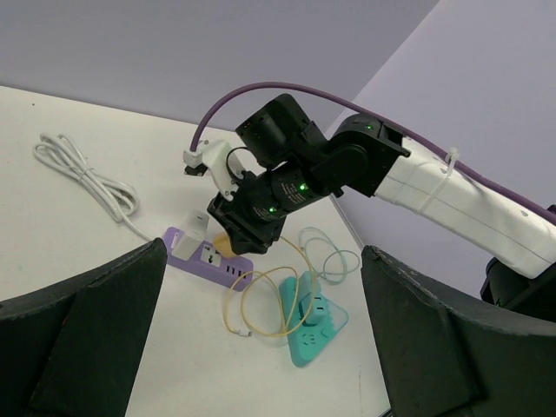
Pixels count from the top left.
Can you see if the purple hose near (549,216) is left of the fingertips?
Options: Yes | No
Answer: No
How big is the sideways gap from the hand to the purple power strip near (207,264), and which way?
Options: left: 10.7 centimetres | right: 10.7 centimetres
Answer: left: 10.7 centimetres
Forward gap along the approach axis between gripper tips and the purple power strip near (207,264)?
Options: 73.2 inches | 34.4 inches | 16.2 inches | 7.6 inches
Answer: 7.6 inches
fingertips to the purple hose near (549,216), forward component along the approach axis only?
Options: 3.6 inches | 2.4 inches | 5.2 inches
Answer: 5.2 inches
